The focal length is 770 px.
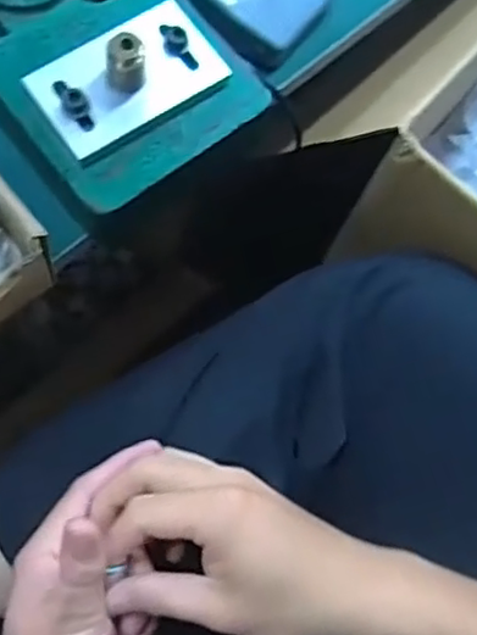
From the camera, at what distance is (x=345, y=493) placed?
43.5 cm

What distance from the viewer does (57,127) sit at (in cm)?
40.7

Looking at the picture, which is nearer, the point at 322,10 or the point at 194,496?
the point at 194,496

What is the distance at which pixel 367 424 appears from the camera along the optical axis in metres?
0.433

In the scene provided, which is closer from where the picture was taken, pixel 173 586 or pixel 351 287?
pixel 173 586

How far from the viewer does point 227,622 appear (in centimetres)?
37.4

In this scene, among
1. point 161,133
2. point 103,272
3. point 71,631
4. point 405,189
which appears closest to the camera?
point 71,631

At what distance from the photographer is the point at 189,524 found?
1.239 ft

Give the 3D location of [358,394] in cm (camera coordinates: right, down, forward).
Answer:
(6.5, 4.2, 43.5)

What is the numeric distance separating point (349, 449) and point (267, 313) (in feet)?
0.303

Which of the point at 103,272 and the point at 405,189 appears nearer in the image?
the point at 405,189

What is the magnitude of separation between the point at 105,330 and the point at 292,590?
0.777 m

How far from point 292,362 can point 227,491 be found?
9.9cm

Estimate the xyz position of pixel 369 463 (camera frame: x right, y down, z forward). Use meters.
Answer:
(0.070, 0.079, 0.432)

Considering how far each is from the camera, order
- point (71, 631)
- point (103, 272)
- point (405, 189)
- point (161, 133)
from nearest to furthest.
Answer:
point (71, 631) < point (161, 133) < point (405, 189) < point (103, 272)

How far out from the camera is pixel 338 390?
43.8 cm

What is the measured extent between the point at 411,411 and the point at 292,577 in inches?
4.47

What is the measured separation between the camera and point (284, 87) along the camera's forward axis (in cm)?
49.5

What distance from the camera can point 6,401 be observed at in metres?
1.055

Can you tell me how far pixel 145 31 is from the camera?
430 mm

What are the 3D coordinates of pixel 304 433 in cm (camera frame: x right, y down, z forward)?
(3.6, 6.5, 44.3)

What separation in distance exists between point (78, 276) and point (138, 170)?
30.92 inches

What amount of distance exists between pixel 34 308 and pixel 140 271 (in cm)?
16.6
